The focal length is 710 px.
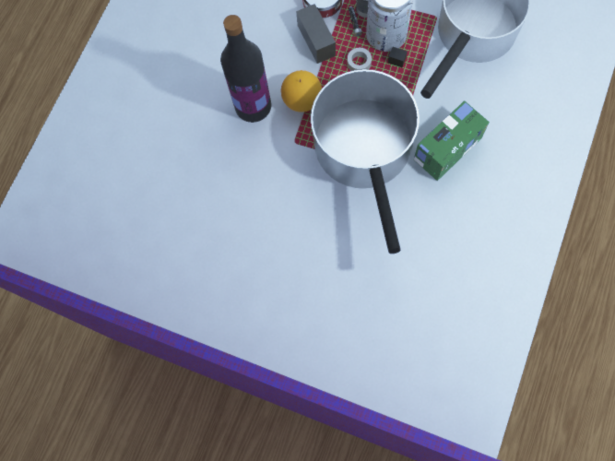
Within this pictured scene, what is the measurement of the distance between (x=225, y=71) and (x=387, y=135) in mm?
355

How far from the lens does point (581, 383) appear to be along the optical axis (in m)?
2.191

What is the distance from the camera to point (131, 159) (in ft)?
4.714

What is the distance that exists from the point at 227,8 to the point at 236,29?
1.290ft

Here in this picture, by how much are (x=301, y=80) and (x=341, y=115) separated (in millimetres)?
113

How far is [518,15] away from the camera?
1.464 metres

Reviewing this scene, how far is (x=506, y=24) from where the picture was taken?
58.52 inches

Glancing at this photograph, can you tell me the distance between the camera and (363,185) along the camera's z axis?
138.1cm

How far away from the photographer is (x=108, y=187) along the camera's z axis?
1.422 metres

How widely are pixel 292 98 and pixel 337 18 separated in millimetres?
244

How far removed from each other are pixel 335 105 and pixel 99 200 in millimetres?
509

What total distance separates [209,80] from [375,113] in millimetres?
353

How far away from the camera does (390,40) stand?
143.4 cm

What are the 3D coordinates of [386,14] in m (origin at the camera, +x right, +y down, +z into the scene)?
(0.151, -0.412, 1.353)

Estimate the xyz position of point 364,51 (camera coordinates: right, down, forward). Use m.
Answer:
(0.118, -0.370, 1.463)

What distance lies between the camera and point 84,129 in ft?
4.792

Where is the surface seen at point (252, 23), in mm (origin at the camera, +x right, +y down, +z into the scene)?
(-118, -442, 1516)

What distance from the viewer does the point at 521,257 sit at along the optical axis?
4.416 ft
